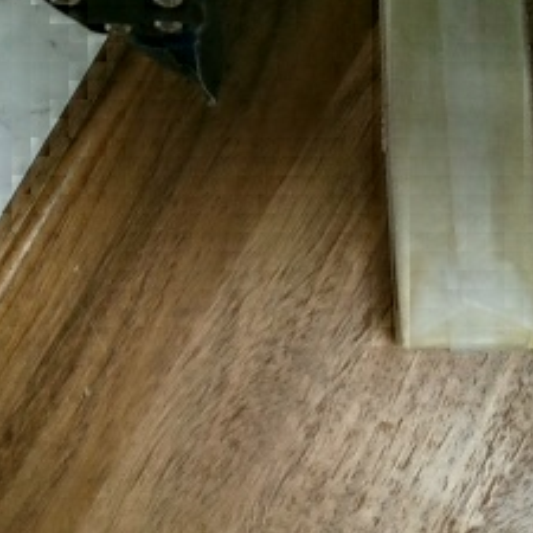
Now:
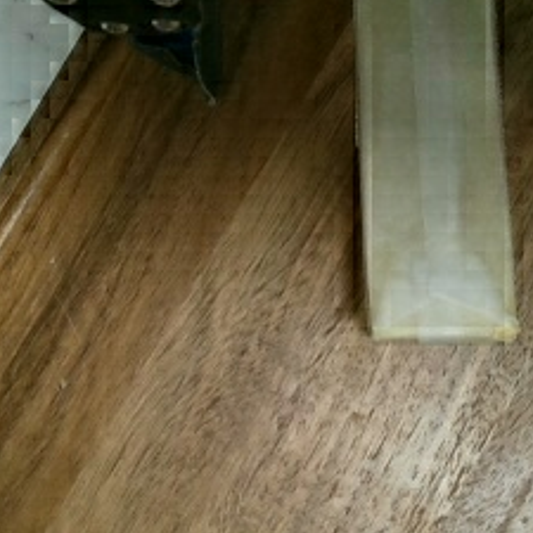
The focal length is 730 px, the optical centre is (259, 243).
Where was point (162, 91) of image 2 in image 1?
[185, 97]
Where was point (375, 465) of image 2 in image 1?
[404, 476]
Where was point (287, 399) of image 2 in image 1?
[314, 408]
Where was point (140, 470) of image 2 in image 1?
[166, 480]
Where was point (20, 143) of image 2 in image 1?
[40, 156]
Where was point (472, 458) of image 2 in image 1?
[504, 468]
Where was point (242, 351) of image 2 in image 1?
[268, 359]
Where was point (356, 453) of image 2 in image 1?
[385, 463]
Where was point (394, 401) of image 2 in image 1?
[423, 410]
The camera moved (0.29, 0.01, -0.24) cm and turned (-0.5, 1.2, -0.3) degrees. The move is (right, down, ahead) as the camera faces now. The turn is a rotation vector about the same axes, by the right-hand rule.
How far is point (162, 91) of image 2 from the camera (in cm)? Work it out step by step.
In image 1: (185, 97)
Lens distortion: small
Without the rotation = (185, 97) rotated by (0.5, -1.2, 0.3) degrees = (170, 90)
Disparity in x = 170 - 162 = 8 px, too small to triangulate
Depth by eye: about 20.9 cm
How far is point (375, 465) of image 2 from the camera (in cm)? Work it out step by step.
In image 1: (404, 476)
Lens distortion: small
Without the rotation = (404, 476) rotated by (0.5, -1.2, 0.3) degrees = (387, 469)
Disparity in x = 387 - 375 = 12 px
Pixels from centre = 387 - 259 = 128 px
Depth = (focal length * move right - pixels from centre * move ahead) / disparity = (730 * 0.29 - 128 * (-0.24)) / 12 = (211.7 - (-30.72)) / 12 = 242.42 / 12 = 20.2 cm
